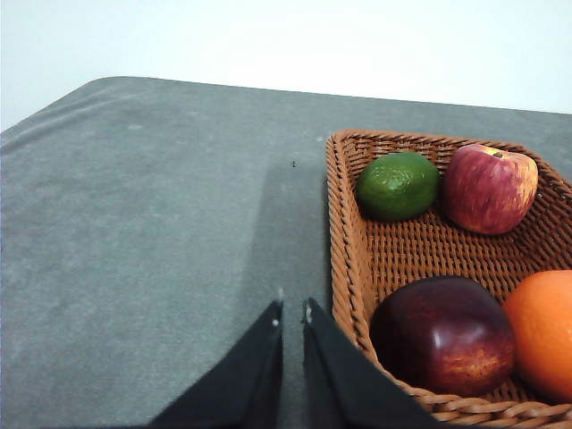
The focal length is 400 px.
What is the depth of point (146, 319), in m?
0.265
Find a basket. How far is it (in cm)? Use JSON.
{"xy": [378, 256], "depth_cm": 32.0}
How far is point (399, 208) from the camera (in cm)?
33.7
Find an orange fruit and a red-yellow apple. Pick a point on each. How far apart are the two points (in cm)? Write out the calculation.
Orange fruit: at (537, 307), depth ≈ 21.0 cm
Red-yellow apple: at (489, 185), depth ≈ 31.8 cm
Gap in the image plane ≈ 7.5 cm
Depth gap = 31.8 - 21.0 = 10.8 cm
Distance = sqrt(gap in the image plane^2 + depth gap^2) = sqrt(7.5^2 + 10.8^2) = 13.1 cm
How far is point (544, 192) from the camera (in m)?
0.344
